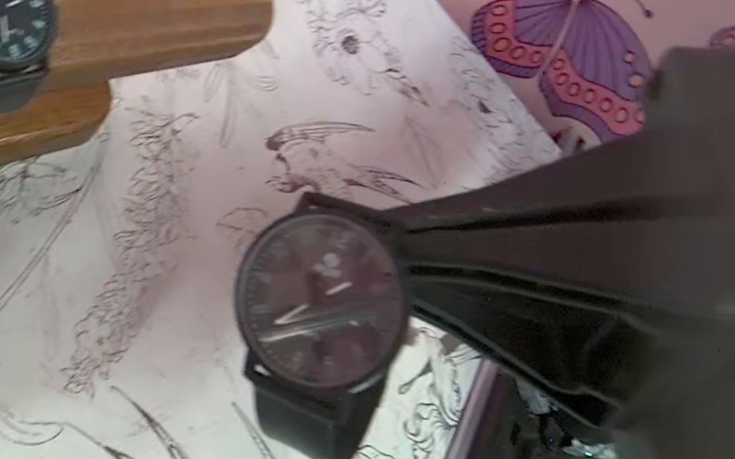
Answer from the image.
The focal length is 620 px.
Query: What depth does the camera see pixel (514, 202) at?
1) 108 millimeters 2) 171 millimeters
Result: 2)
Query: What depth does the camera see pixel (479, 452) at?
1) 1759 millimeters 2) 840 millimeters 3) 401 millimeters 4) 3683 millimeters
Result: 3)
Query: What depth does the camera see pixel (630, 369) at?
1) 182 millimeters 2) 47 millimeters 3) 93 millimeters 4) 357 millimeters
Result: 1)
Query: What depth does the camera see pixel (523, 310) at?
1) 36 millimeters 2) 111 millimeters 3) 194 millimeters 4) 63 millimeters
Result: 3)
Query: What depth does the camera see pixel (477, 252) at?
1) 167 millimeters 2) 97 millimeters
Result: 1)
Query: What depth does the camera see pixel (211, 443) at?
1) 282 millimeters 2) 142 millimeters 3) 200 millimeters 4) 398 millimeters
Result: 1)
